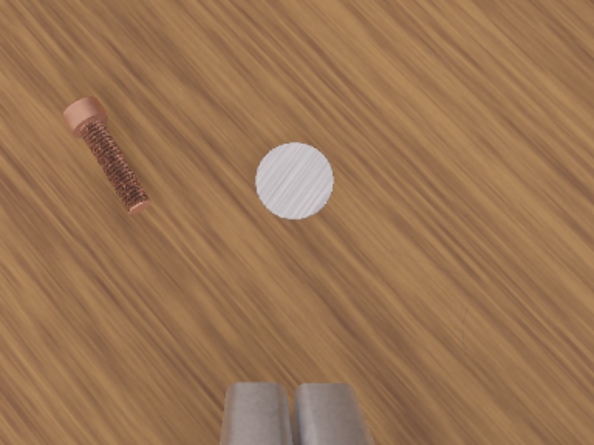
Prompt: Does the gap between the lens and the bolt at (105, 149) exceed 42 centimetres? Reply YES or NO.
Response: NO

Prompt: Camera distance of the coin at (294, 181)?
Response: About 19.4 centimetres.

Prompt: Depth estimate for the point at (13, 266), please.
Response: Looks like 19.4 centimetres.

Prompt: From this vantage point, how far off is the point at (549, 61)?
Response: It's roughly 20.0 centimetres from the lens.

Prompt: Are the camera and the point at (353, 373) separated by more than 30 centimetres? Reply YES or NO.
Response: NO

